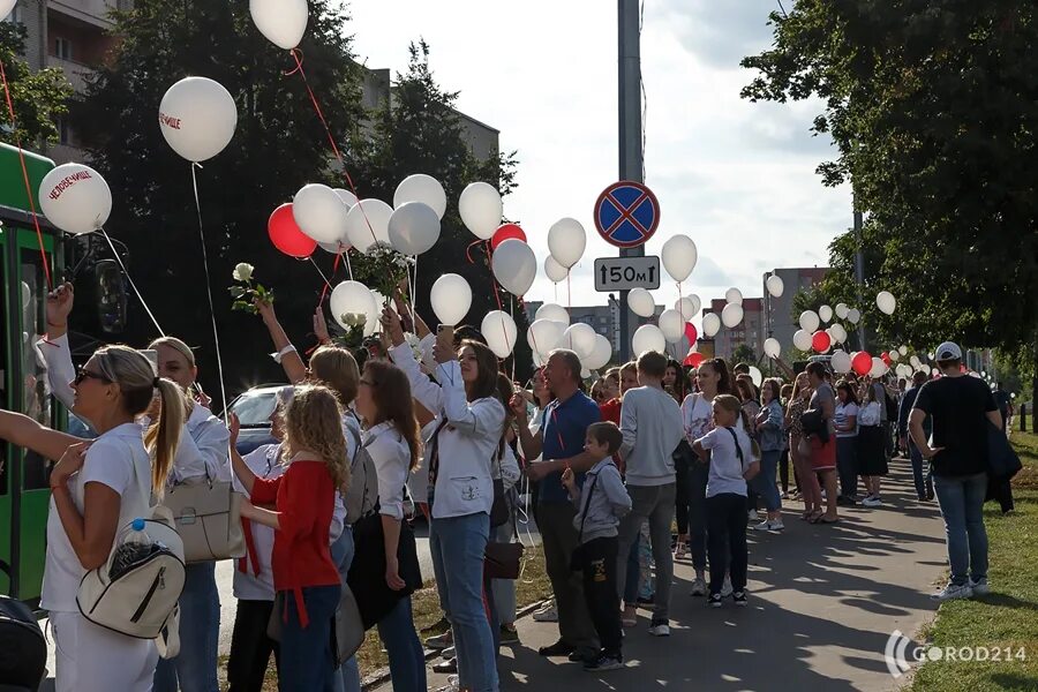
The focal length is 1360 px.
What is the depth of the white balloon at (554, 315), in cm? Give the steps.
Edges: (536, 311), (569, 317)
Physical size: about 33.1 cm
Size in pixels = sqrt((569 - 536)^2 + (317 - 311)^2) = 34 px
Depth = focal length * physical size / size in pixels = 1360 * 33.1 / 34 = 1324.0 cm
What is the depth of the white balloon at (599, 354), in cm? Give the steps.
Edges: (607, 338), (589, 370)
Physical size: about 36.3 cm
Size in pixels = sqrt((607 - 589)^2 + (370 - 338)^2) = 37 px
Depth = focal length * physical size / size in pixels = 1360 * 36.3 / 37 = 1334.3 cm
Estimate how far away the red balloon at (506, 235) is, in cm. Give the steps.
Edges: (490, 242), (525, 234)
Physical size: about 31.5 cm
Size in pixels = sqrt((525 - 490)^2 + (242 - 234)^2) = 36 px
Depth = focal length * physical size / size in pixels = 1360 * 31.5 / 36 = 1190.0 cm
